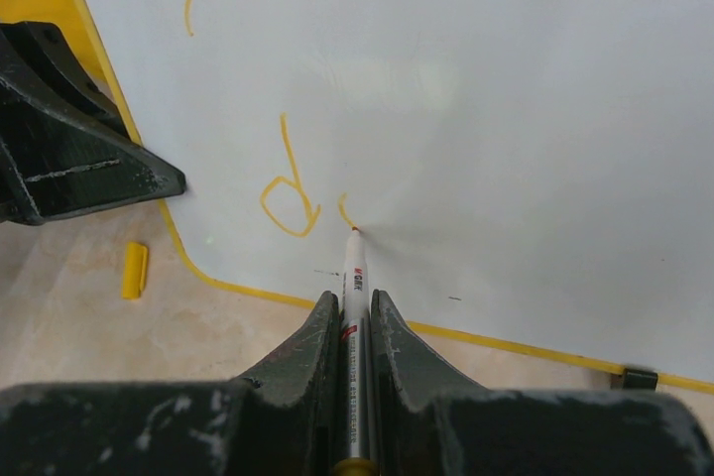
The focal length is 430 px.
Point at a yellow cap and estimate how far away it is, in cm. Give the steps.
Location: (135, 250)
Endpoints: (132, 298), (138, 243)
Size in the image = √((138 − 132)² + (298 − 243)²) = 55 px
Physical size ≈ 4.1 cm
Depth = focal length × physical size ÷ size in the image = 430 × 4.1 ÷ 55 = 32.1 cm
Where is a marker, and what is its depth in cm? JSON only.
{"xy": [357, 451], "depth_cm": 7.9}
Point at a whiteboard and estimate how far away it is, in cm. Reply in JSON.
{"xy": [547, 139], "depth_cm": 15.1}
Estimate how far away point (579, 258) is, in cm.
17.3
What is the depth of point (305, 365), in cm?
8.5
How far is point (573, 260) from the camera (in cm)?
17.5
